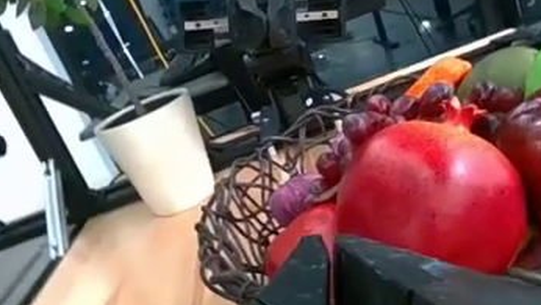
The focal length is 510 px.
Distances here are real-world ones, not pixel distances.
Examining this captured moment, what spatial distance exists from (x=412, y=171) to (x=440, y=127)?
2.7 cm

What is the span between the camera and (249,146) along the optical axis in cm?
76.3

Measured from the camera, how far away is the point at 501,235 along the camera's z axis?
0.190 metres

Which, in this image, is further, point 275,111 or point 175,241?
point 275,111

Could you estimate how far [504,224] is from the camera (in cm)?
19.1

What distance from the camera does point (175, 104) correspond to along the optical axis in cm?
64.0

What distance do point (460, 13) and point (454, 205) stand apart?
150.79 inches

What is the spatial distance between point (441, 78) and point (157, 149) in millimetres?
360

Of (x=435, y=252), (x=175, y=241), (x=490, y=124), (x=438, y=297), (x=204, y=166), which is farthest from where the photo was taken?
(x=204, y=166)

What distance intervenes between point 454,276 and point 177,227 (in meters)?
0.574

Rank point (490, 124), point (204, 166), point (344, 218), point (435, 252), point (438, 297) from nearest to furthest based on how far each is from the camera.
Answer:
point (438, 297), point (435, 252), point (344, 218), point (490, 124), point (204, 166)

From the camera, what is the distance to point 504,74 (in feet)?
1.170

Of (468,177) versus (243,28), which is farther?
(243,28)

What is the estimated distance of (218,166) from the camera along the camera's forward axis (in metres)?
0.763

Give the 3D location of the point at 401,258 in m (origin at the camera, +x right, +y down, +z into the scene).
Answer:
(0.023, 0.019, 0.087)

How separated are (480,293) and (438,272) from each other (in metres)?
0.013

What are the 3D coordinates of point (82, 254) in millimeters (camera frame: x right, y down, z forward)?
(-245, 132, 658)

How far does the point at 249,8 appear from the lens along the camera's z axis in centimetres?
54.9

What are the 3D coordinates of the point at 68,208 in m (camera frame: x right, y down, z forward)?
(-0.310, 0.086, 0.777)

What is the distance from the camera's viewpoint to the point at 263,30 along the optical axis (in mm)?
558

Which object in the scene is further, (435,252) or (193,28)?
(193,28)

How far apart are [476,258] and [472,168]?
0.112 feet

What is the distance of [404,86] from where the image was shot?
0.778 m
